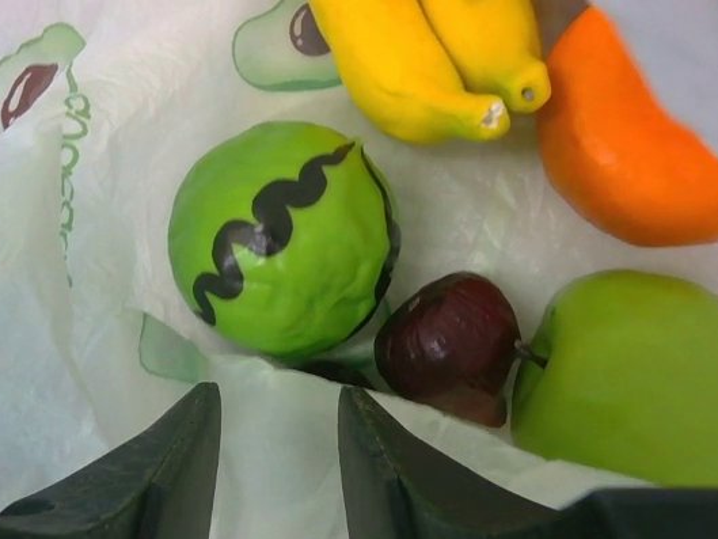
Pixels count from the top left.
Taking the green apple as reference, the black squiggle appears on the left side in the photo.
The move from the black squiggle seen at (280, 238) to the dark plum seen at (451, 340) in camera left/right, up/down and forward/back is 57 millimetres to the right, 30 millimetres down and 25 millimetres forward.
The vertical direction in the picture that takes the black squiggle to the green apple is down.
